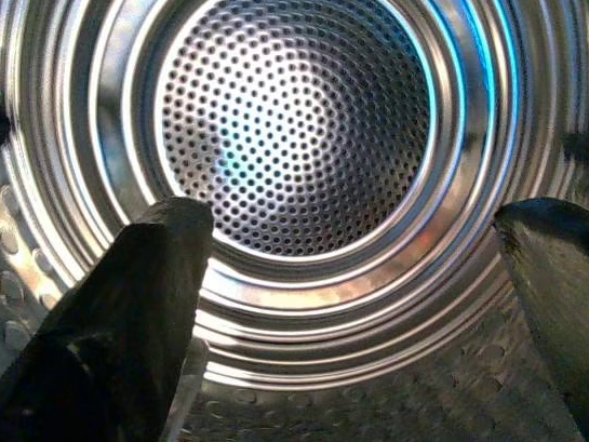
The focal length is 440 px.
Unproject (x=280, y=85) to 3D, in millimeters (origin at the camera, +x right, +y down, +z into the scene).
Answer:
(-16, -149, 484)

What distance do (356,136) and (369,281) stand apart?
0.17m

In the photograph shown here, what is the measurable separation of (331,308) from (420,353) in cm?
11.0

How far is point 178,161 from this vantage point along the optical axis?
0.48 m

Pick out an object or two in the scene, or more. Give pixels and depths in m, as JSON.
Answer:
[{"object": "steel drum", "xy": [294, 109], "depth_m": 0.491}]

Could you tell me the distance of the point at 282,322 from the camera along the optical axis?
0.50 metres

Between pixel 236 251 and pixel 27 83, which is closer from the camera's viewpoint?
pixel 27 83

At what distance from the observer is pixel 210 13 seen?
458mm

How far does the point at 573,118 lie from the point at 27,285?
545 mm

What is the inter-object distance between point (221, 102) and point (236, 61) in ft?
0.15

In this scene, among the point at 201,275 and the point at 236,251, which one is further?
the point at 236,251

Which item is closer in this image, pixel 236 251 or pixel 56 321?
pixel 56 321

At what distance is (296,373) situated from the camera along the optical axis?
0.48 meters

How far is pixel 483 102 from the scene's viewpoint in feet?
1.60

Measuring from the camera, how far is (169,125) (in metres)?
0.48

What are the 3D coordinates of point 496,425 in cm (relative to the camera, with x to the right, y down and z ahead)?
(17.7, 17.9, 38.2)

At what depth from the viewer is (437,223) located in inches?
20.25

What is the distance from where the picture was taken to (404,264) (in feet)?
1.72
